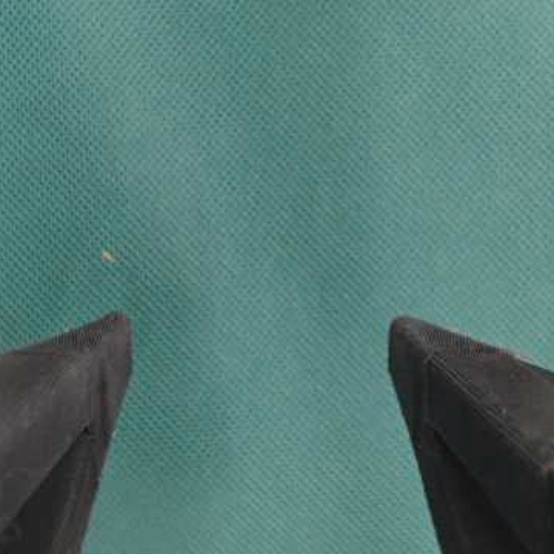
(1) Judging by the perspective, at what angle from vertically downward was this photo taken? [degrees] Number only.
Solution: 4
